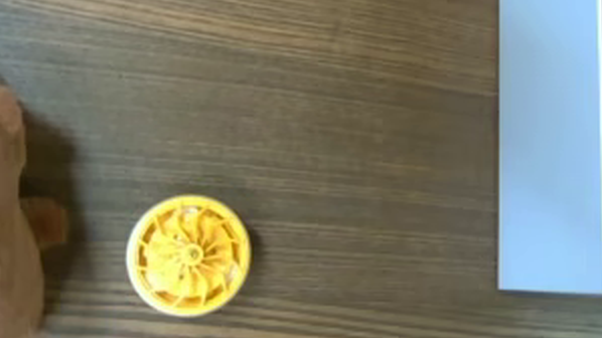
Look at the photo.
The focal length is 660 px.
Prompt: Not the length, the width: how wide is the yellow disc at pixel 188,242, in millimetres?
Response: Best guess: 50 millimetres.

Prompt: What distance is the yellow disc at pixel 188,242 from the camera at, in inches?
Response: That's 10.8 inches.

